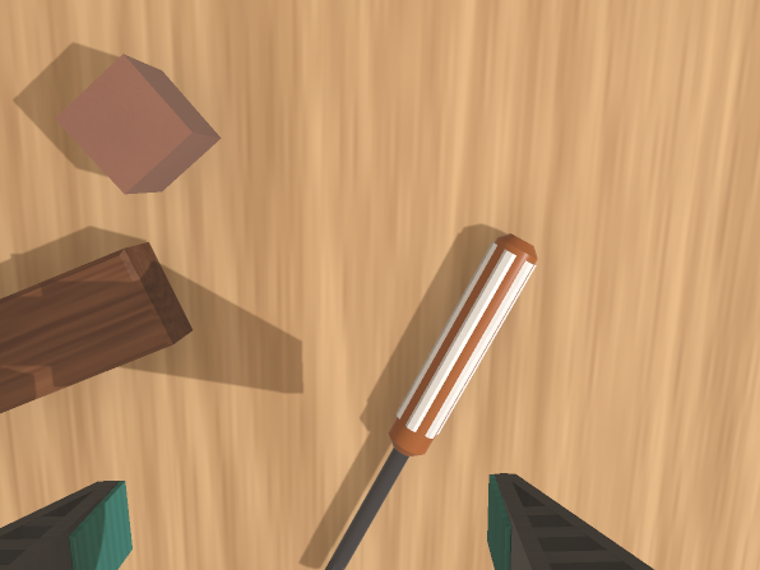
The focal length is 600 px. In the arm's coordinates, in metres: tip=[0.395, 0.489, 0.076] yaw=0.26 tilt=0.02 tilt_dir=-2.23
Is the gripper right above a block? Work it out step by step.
Block: at (52, 334)
Spot straight below the gripper: (340, 408)
Gap right in the picture ~ -0.081 m
Gap up in the picture ~ 0.032 m
Picture right, in the arm's axes = (cos(yaw), sin(yaw)) = (cos(0.26), sin(0.26)) = (0.966, 0.257)
Picture up, in the arm's axes = (-sin(yaw), cos(yaw)) = (-0.257, 0.966)
Move = gap right * picture right + gap up * picture up = -0.081 * (0.966, 0.257) + 0.032 * (-0.257, 0.966) = (-0.086, 0.010) m
Target = tip + move = (0.395, 0.489) + (-0.086, 0.010) = (0.309, 0.499) m
Length of the move = sqrt((-0.086)**2 + 0.010**2) = 0.087 m
Lined up (within 0.02 m)? 0.087 >= 0.02, so no
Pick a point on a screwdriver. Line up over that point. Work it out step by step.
Screwdriver: at (443, 378)
Spot straight below the gripper: (340, 408)
Gap right in the picture ~ 0.034 m
Gap up in the picture ~ 0.016 m
Picture right, in the arm's axes = (cos(yaw), sin(yaw)) = (cos(0.26), sin(0.26)) = (0.966, 0.257)
Picture up, in the arm's axes = (-sin(yaw), cos(yaw)) = (-0.257, 0.966)
Move = gap right * picture right + gap up * picture up = 0.034 * (0.966, 0.257) + 0.016 * (-0.257, 0.966) = (0.029, 0.024) m
Target = tip + move = (0.395, 0.489) + (0.029, 0.024) = (0.424, 0.513) m
Length of the move = sqrt(0.029**2 + 0.024**2) = 0.038 m
Already lined up (within 0.02 m)? 0.038 >= 0.02, so no
